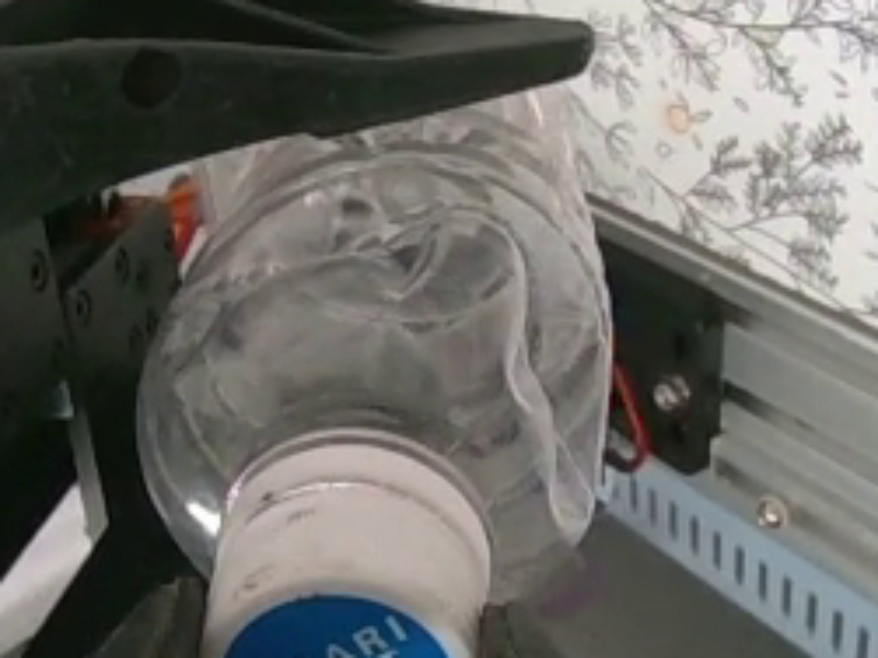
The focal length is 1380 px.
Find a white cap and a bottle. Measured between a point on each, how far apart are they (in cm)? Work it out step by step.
White cap: at (351, 547), depth ≈ 13.6 cm
Bottle: at (376, 376), depth ≈ 16.8 cm
Difference across the image ≈ 1.9 cm
Depth difference = 16.8 - 13.6 = 3.2 cm
Distance = √(difference across the image² + depth difference²) = √(1.9² + 3.2²) = 3.7 cm
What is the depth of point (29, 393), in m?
0.211
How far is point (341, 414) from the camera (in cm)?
16.3
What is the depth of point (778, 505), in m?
0.451
